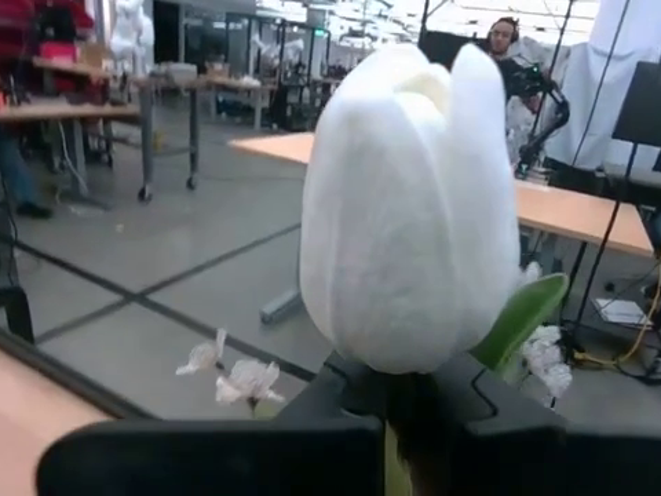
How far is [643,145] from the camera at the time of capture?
86.99 inches

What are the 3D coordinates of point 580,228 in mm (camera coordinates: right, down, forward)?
(914, -73, 1581)

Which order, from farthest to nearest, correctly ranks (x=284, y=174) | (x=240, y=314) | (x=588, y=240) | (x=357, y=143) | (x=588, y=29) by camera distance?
(x=284, y=174), (x=588, y=29), (x=240, y=314), (x=588, y=240), (x=357, y=143)

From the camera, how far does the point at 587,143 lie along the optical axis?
2.624m

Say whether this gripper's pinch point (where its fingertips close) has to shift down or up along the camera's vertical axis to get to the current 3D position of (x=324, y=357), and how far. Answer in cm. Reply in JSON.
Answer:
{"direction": "down", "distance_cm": 48.7}

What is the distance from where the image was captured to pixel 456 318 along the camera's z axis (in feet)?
0.239

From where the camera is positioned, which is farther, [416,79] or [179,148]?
[179,148]

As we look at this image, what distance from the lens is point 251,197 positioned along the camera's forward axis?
3979mm

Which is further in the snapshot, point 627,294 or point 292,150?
point 627,294

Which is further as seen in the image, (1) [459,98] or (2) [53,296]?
(2) [53,296]

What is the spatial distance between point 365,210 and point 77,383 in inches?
25.23

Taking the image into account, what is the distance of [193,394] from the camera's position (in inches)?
68.39

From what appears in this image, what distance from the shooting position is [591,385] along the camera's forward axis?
2.295m

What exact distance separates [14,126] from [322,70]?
127.44 inches

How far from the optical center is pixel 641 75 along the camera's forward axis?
2055 mm

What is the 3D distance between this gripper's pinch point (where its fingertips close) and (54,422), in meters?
0.587

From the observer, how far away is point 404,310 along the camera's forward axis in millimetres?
72

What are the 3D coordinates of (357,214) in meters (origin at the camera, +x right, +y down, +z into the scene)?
(0.004, -0.005, 0.072)

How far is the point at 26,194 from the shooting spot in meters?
3.025

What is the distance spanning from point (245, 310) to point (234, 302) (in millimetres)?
106

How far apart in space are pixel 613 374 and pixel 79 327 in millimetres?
2763

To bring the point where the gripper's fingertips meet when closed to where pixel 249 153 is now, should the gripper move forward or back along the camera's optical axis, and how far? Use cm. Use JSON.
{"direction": "forward", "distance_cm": 192.3}

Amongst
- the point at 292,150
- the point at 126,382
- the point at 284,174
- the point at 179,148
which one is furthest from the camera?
the point at 284,174

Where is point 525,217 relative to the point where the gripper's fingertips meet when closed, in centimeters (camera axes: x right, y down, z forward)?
(71.0, -13.4, 151.1)

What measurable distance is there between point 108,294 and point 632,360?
2.926 metres

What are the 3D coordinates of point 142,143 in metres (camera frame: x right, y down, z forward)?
(-1.431, -0.794, 3.438)

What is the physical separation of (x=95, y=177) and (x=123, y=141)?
492 millimetres
